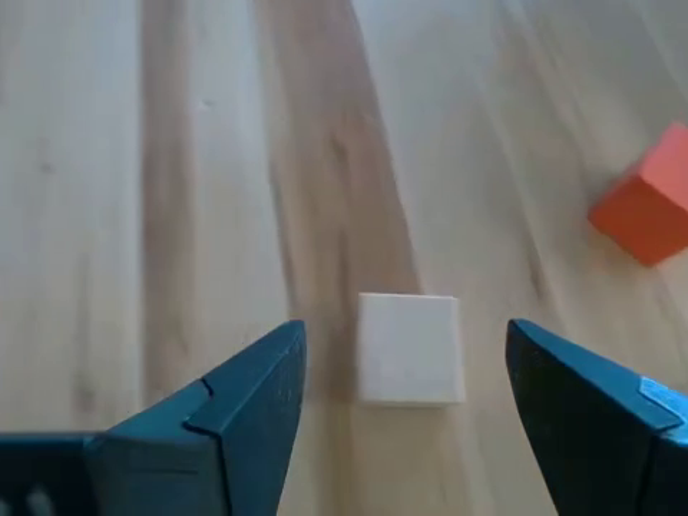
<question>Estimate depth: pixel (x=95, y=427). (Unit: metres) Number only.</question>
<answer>0.13</answer>
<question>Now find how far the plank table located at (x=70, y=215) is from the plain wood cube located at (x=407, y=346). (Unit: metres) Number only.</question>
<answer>0.12</answer>
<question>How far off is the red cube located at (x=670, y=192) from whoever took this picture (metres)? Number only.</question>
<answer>0.14</answer>
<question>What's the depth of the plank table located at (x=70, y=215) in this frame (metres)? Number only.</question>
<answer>0.16</answer>
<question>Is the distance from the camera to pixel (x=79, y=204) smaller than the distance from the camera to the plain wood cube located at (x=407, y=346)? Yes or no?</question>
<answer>no</answer>
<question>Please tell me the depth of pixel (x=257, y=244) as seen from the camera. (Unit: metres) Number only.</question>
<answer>0.15</answer>
